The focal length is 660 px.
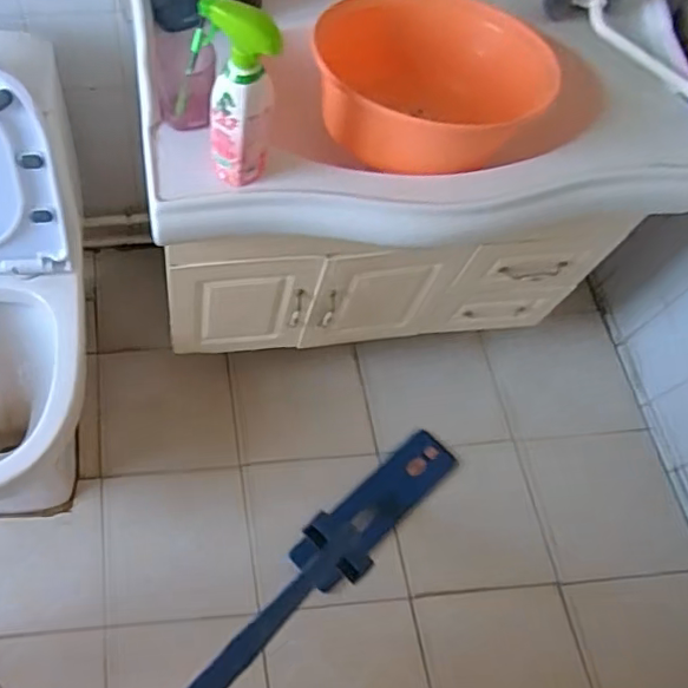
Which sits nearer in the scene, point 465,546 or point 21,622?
point 21,622

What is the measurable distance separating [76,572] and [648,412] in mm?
1256

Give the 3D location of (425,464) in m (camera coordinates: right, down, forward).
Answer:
(0.148, 0.260, 1.461)

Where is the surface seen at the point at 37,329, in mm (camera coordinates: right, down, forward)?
(-565, -23, 1113)

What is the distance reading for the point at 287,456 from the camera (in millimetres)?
1416

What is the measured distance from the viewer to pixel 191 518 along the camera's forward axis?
131.2 centimetres

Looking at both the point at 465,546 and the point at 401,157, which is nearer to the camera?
the point at 401,157

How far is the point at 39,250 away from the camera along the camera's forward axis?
3.403ft

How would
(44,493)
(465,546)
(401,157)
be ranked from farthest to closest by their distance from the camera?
(465,546)
(44,493)
(401,157)

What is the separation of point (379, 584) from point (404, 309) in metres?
0.544

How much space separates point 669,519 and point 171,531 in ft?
2.961

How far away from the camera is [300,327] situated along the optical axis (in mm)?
1248

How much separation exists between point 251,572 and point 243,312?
1.700 ft

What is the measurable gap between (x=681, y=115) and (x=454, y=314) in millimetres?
468

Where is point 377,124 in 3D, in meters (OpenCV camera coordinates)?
(0.028, -0.275, 0.878)

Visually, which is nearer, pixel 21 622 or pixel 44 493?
pixel 21 622

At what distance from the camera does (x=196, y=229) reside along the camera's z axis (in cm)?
86.9

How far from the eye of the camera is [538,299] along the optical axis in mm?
1378

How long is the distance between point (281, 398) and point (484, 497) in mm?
457

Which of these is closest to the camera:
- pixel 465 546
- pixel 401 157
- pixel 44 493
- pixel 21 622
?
pixel 401 157

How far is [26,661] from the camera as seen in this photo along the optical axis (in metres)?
1.167

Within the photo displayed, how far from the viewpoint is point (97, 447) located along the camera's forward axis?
4.365ft

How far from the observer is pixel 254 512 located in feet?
4.389
